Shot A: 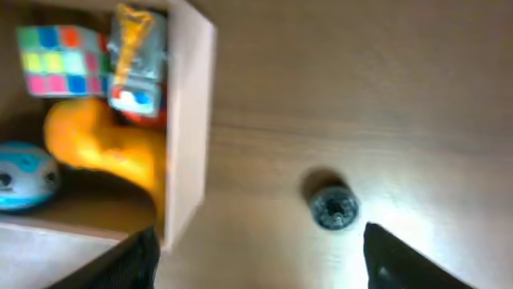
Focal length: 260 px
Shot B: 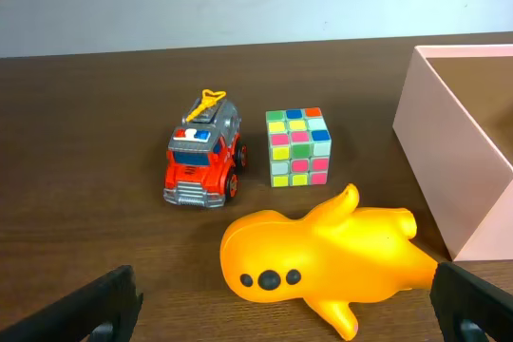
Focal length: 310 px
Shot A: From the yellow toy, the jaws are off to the right as seen in the photo.
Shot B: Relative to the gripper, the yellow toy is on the right.
